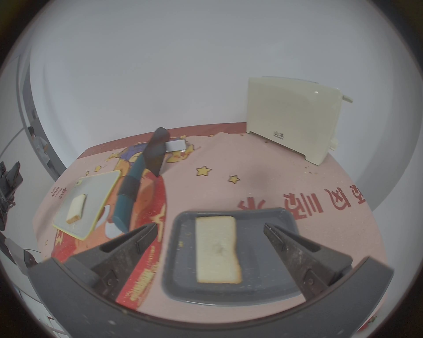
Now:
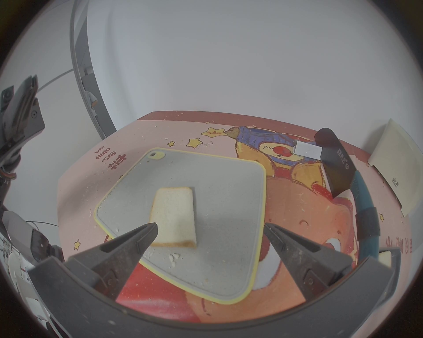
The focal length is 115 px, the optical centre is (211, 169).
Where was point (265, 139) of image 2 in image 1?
[137, 150]
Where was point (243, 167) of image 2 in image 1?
[111, 175]
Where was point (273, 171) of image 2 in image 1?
[126, 172]
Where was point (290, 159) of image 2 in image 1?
hidden
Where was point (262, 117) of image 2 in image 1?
[152, 131]
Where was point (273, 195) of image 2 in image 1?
[117, 187]
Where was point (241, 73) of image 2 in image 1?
[127, 104]
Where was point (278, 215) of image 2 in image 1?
[114, 197]
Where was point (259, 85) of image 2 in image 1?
[139, 109]
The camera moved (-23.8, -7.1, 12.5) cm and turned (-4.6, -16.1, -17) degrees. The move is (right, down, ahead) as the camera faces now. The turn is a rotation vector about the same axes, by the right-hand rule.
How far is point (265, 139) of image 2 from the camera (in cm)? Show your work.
Same point in image 1: (137, 150)
Lens distortion: too large to triangulate
Depth by eye ≈ 25.4 cm
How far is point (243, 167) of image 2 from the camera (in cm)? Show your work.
Same point in image 1: (111, 175)
Lens distortion: too large to triangulate
Depth by eye ≈ 19.0 cm
